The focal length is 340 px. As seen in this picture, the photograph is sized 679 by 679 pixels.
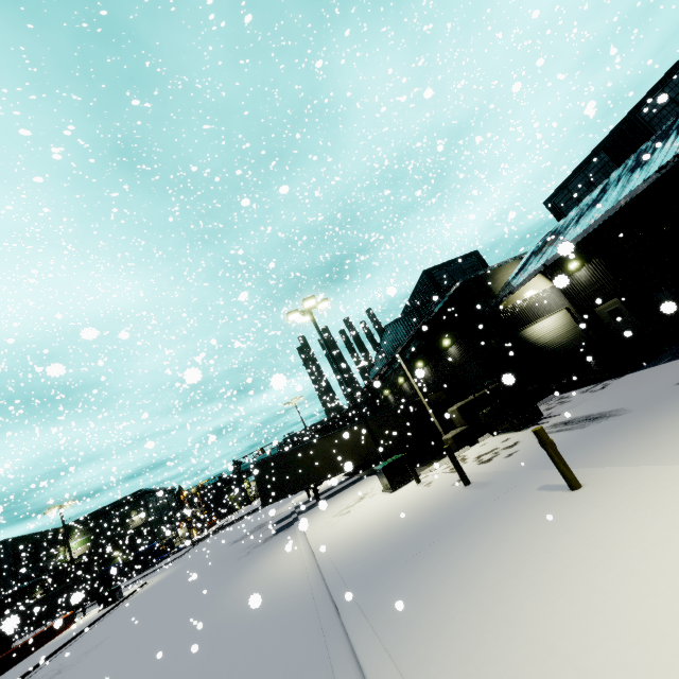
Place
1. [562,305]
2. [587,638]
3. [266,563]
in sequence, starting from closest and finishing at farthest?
[587,638] → [266,563] → [562,305]

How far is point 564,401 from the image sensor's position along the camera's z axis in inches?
582

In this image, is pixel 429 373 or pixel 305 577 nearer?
pixel 305 577

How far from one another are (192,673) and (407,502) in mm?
6954

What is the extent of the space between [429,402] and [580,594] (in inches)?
543

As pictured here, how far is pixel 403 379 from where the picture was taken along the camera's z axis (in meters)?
32.8

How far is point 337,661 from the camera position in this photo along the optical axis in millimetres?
5105

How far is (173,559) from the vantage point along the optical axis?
44.1 m

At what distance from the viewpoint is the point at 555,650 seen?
10.4 ft

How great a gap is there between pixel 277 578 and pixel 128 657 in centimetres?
571

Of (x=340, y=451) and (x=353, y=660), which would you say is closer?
(x=353, y=660)

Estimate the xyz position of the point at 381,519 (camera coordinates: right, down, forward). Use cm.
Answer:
(134, 576, 1088)

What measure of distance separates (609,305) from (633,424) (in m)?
14.5

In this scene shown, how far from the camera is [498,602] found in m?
4.24

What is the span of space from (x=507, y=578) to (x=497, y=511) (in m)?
2.48

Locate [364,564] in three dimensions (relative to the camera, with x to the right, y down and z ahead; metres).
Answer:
(0.57, 5.19, 7.81)

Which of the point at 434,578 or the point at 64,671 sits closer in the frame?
the point at 434,578

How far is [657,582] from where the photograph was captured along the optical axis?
332cm

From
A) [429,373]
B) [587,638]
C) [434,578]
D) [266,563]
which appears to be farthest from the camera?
[429,373]

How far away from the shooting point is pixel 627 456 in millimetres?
6656

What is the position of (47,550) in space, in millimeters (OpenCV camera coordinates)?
(-56714, 40863, 65875)

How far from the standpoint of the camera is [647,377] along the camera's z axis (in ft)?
38.2

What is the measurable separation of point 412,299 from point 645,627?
81.5 feet
